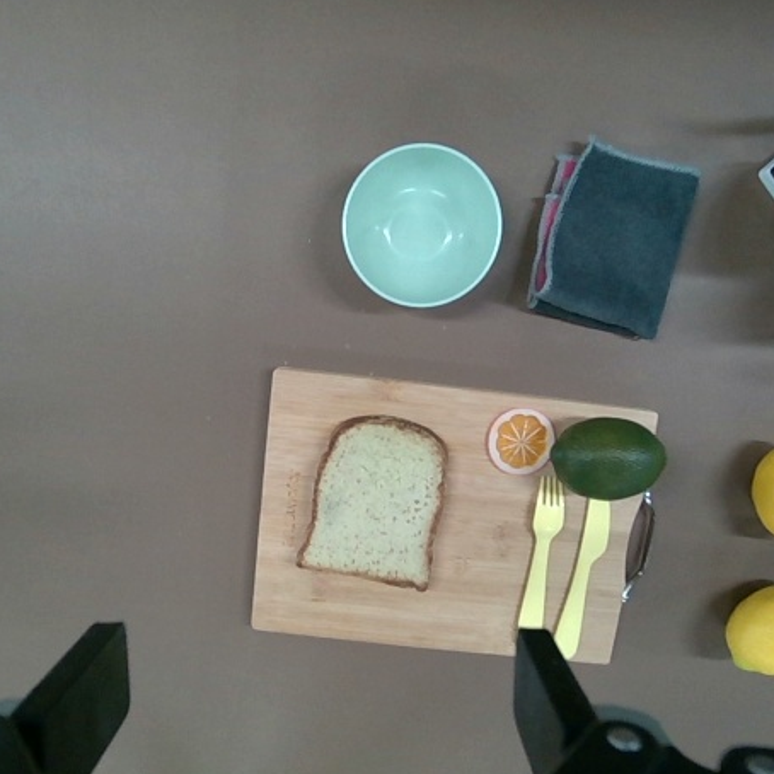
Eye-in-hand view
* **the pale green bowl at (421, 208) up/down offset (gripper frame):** 17.2 cm up.
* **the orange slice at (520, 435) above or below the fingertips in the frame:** Above.
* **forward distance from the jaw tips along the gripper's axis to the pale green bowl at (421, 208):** 38.4 cm.
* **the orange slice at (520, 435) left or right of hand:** Right.
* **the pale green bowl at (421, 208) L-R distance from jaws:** 5.5 cm to the right.
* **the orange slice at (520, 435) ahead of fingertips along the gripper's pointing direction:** 39.2 cm.
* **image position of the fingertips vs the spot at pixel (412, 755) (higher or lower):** Higher.
